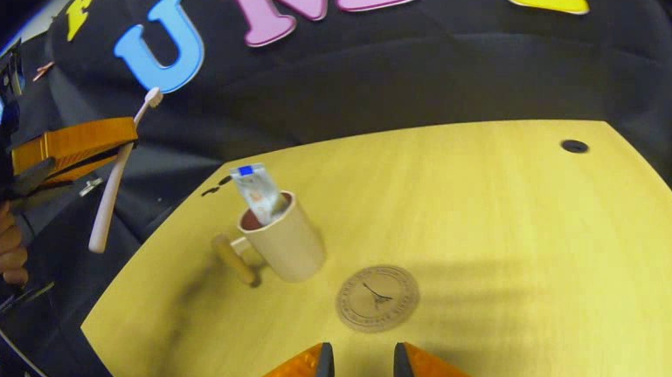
- Quick one: depth of the desktop at (x=539, y=253)?
(1) 2.0 inches
(2) 8.9 inches
(3) 4.2 inches
- (2) 8.9 inches
- Which object has the greater depth, the cup at (x=284, y=239) or the spot at pixel (x=518, y=89)?
(1) the cup at (x=284, y=239)
(2) the spot at pixel (x=518, y=89)
- (2) the spot at pixel (x=518, y=89)
- Find the distance between the desktop at (x=539, y=253) and the coaster at (x=377, y=298).
(1) 7.0 inches
(2) 3.5 inches
(3) 14.2 inches
- (1) 7.0 inches
- what is distance of the coaster at (x=377, y=298) to the camera
(1) 5.7 inches
(2) 10.2 inches
(3) 1.7 inches
(4) 3.1 inches
- (2) 10.2 inches
- How far into the scene is the toothpaste at (x=257, y=190), counting from the camera?
(1) 19.0 inches
(2) 33.6 inches
(3) 6.0 inches
(4) 10.7 inches
- (4) 10.7 inches
- From where the camera stands, is the spot at pixel (x=362, y=348) or the spot at pixel (x=239, y=275) closer?
(1) the spot at pixel (x=362, y=348)
(2) the spot at pixel (x=239, y=275)
- (1) the spot at pixel (x=362, y=348)
- Please tell me the depth of the spot at pixel (x=525, y=332) as seen from the camera.
(1) 6.4 inches
(2) 9.8 inches
- (1) 6.4 inches
